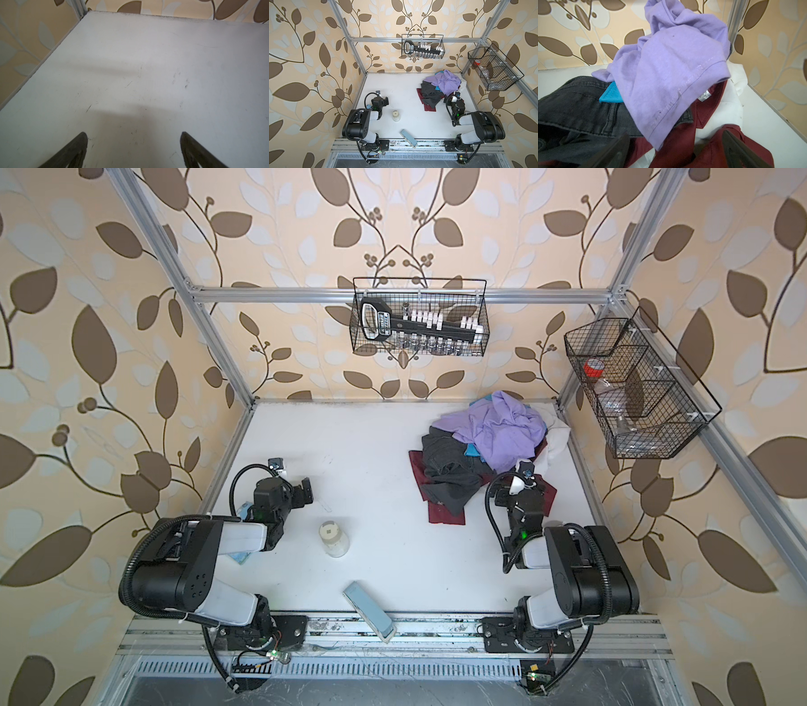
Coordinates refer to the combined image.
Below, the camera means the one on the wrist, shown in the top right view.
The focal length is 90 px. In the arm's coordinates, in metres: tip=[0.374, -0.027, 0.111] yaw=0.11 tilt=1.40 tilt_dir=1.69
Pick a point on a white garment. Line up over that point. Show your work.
White garment: pixel (720, 113)
Where the gripper would land: (675, 167)
Offset right in the image ≈ 0.078 m
Offset up in the image ≈ 0.054 m
Image right, in the arm's axes = (cos(yaw), sin(yaw)) = (cos(0.11), sin(0.11)) = (0.994, 0.110)
Image up, in the arm's axes = (-sin(yaw), cos(yaw)) = (-0.110, 0.994)
Move = offset right × image right + offset up × image up = 0.078 × (0.994, 0.110) + 0.054 × (-0.110, 0.994) = (0.072, 0.062) m
Target = tip + move = (0.374, -0.027) + (0.072, 0.062) = (0.446, 0.035) m
Distance to move = √(0.072² + 0.062²) = 0.095 m
Lined up already (within 0.02 m)? 0.095 ≥ 0.02, so no
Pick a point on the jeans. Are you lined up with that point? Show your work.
Jeans: pixel (574, 104)
Where the gripper would land: (675, 167)
Offset right in the image ≈ -0.143 m
Offset up in the image ≈ 0.045 m
Image right, in the arm's axes = (cos(yaw), sin(yaw)) = (cos(0.11), sin(0.11)) = (0.994, 0.110)
Image up, in the arm's axes = (-sin(yaw), cos(yaw)) = (-0.110, 0.994)
Move = offset right × image right + offset up × image up = -0.143 × (0.994, 0.110) + 0.045 × (-0.110, 0.994) = (-0.147, 0.029) m
Target = tip + move = (0.374, -0.027) + (-0.147, 0.029) = (0.227, 0.002) m
Distance to move = √((-0.147)² + 0.029²) = 0.150 m
Lined up (within 0.02 m)? 0.150 ≥ 0.02, so no
